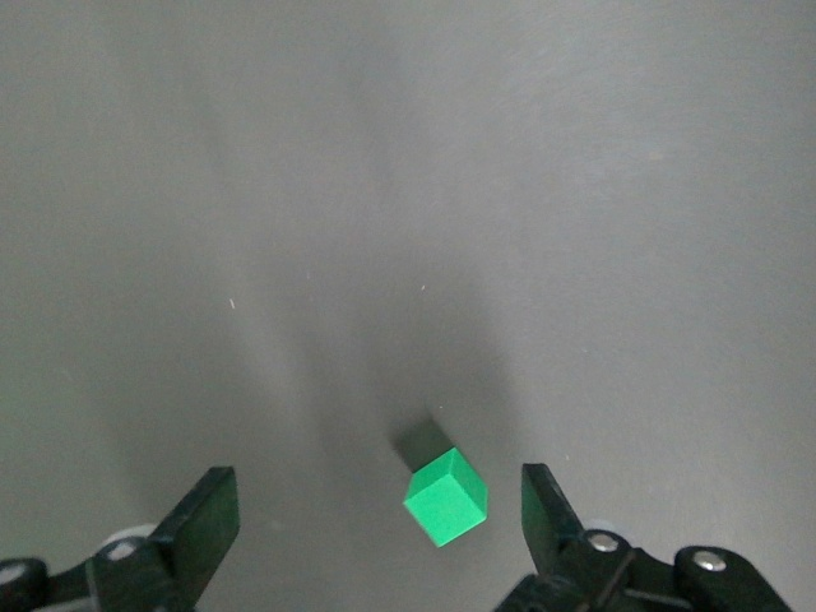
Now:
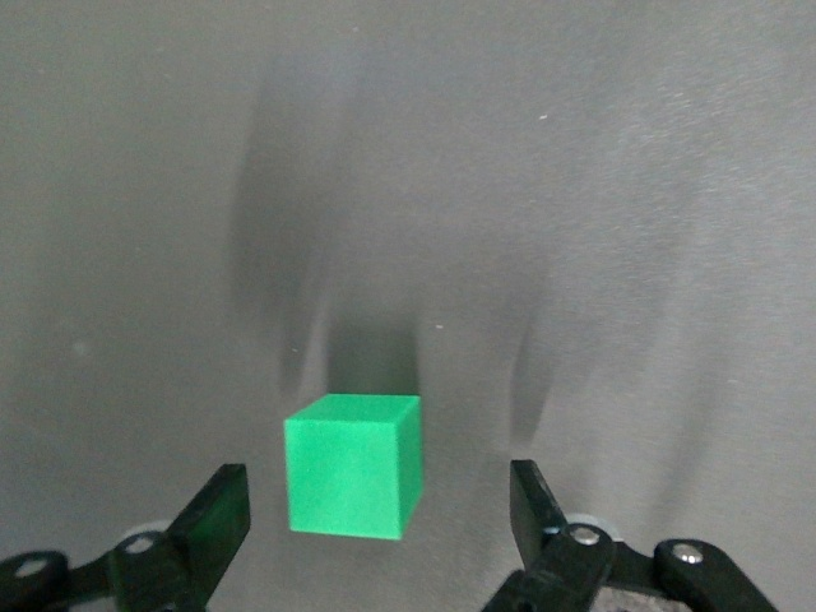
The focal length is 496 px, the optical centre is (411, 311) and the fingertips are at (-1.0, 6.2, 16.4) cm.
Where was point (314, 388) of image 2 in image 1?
[403, 475]
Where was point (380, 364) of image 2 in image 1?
[428, 443]
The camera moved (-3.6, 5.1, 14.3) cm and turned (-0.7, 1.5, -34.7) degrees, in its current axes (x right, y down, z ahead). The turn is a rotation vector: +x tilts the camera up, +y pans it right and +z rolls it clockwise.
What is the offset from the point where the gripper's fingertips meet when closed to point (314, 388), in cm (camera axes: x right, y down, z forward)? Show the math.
Match in image 1: (403, 475)
Lens distortion: small
Corrected for the turn = (403, 475) rotated by (0.7, -1.5, 34.7) degrees = (301, 432)
Parallax in y = 432 − 388 = 44 px
Pixels from centre = 432 − 311 = 121 px
Depth = (focal length × move down − pixels from centre × move ahead) / parallax = (496 × 5.1 − 121 × 14.3) / 44 = (2529.6 − 1730.3) / 44 = 799.3 / 44 = 18.2 cm
Right of the camera = (x − centre x) × depth / focal length = (314 − 411) × 18.2 / 496 = -3.6 cm
Down from the camera = (y − centre y) × depth / focal length = (388 − 311) × 18.2 / 496 = 2.8 cm
Offset = (right, down, depth) − fingertips = (-3.6, 2.8, 18.2) − (-1.0, 6.2, 16.4) = (-2.6, -3.4, 1.8) cm
Between the fingers? no
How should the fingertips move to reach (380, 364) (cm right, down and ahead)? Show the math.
Match in image 1: (428, 443)
Lens distortion: small
Corrected for the turn = (428, 443) rotated by (0.7, -1.5, 34.7) degrees = (340, 420)
Parallax in y = 420 − 364 = 56 px
Pixels from centre = 420 − 311 = 109 px
Depth = (focal length × move down − pixels from centre × move ahead) / parallax = (496 × 5.1 − 109 × 14.3) / 56 = (2529.6 − 1558.7) / 56 = 970.9 / 56 = 17.3 cm
Right of the camera = (x − centre x) × depth / focal length = (380 − 411) × 17.3 / 496 = -1.1 cm
Down from the camera = (y − centre y) × depth / focal length = (364 − 311) × 17.3 / 496 = 1.8 cm
Offset = (right, down, depth) − fingertips = (-1.1, 1.8, 17.3) − (-1.0, 6.2, 16.4) = (-0.1, -4.4, 0.9) cm
Between the fingers? no
